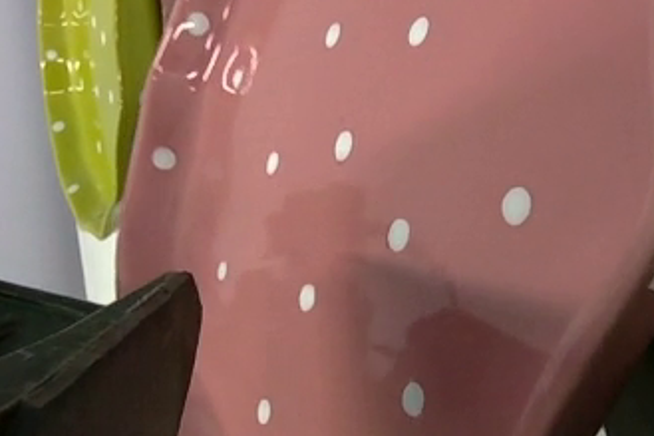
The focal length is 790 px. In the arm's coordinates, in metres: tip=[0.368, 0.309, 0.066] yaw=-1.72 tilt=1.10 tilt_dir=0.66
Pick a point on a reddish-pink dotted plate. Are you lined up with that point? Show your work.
Reddish-pink dotted plate: at (426, 146)
Going straight down, the gripper lands at: (428, 281)
Offset right in the image ≈ -0.011 m
Offset up in the image ≈ 0.025 m
Image right, in the arm's axes = (cos(yaw), sin(yaw)) = (cos(-1.72), sin(-1.72)) = (-0.149, -0.989)
Image up, in the arm's axes = (-sin(yaw), cos(yaw)) = (0.989, -0.149)
Move = offset right × image right + offset up × image up = -0.011 × (-0.149, -0.989) + 0.025 × (0.989, -0.149) = (0.026, 0.007) m
New position = tip + move = (0.368, 0.309) + (0.026, 0.007) = (0.394, 0.316) m
Distance to move = √(0.026² + 0.007²) = 0.027 m
Lined up (within 0.02 m)? 0.027 ≥ 0.02, so no
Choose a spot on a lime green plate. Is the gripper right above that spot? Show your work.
Lime green plate: at (82, 30)
Going straight down, the gripper lands at: (428, 281)
Offset right in the image ≈ -0.363 m
Offset up in the image ≈ 0.050 m
Image right, in the arm's axes = (cos(yaw), sin(yaw)) = (cos(-1.72), sin(-1.72)) = (-0.149, -0.989)
Image up, in the arm's axes = (-sin(yaw), cos(yaw)) = (0.989, -0.149)
Move = offset right × image right + offset up × image up = -0.363 × (-0.149, -0.989) + 0.050 × (0.989, -0.149) = (0.104, 0.352) m
New position = tip + move = (0.368, 0.309) + (0.104, 0.352) = (0.472, 0.661) m
Distance to move = √(0.104² + 0.352²) = 0.367 m
Lined up (within 0.02 m)? 0.367 ≥ 0.02, so no
